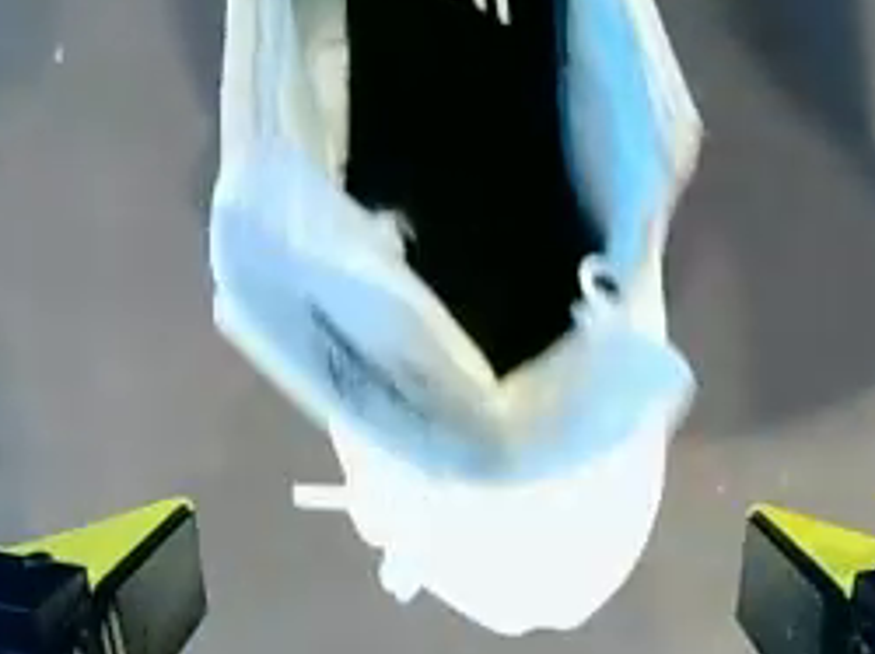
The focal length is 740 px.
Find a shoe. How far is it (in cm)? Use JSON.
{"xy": [278, 50], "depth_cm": 13.5}
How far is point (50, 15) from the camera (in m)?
0.219
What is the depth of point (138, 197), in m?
0.235
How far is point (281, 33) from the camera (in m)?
0.137
